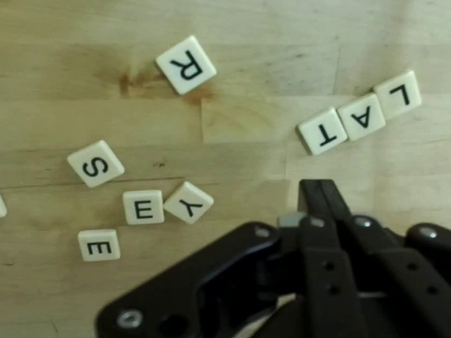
Someone wants to drag the letter tiles to the tile. Do they drag it right or left in the picture? Answer: Right.
is the letter tiles down or up from the tile in the frame Answer: Down.
With an aperture of 4 centimeters, is the gripper too narrow for one of the letter tiles? Return a boolean. Answer: False
